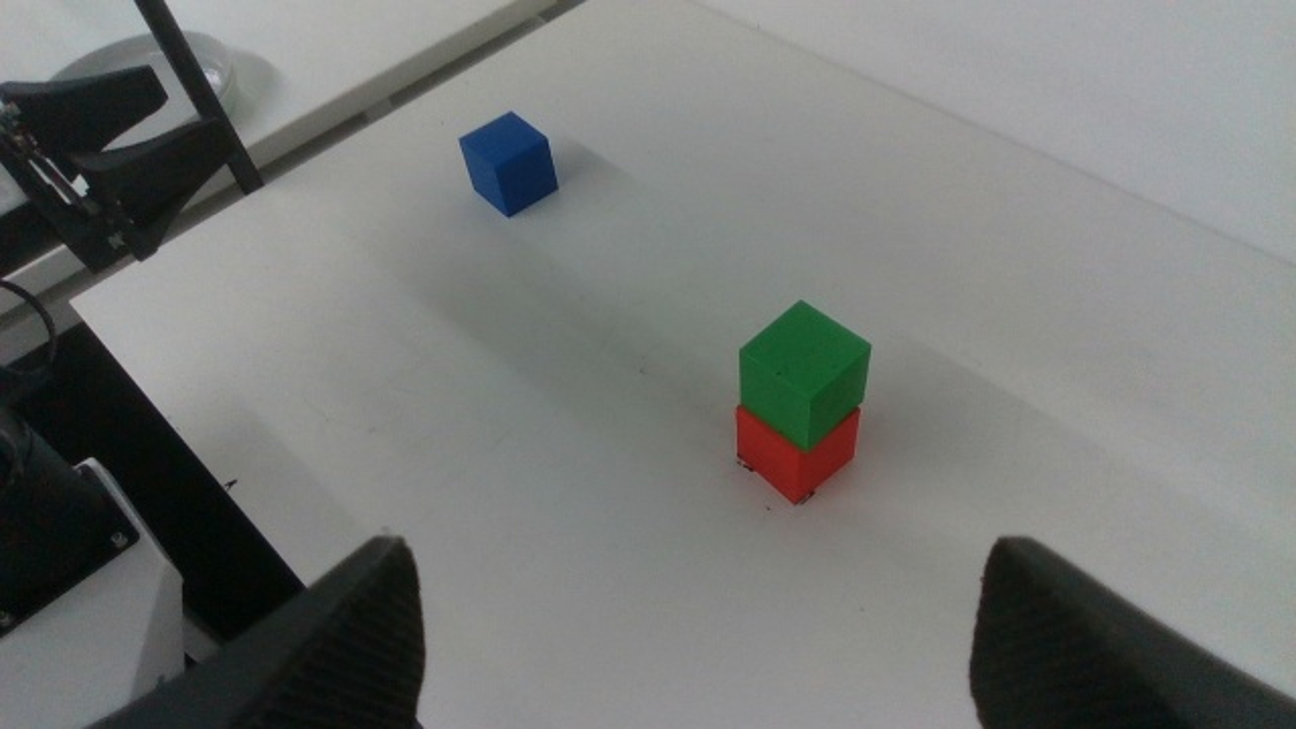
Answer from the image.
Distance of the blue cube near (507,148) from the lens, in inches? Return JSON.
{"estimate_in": 26.9}
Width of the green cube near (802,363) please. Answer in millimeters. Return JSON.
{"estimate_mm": 65}
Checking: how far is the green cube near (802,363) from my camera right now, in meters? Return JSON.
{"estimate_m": 0.463}
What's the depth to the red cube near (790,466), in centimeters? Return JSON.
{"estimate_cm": 51.0}
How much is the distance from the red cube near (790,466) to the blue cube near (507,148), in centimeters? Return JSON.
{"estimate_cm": 33.4}
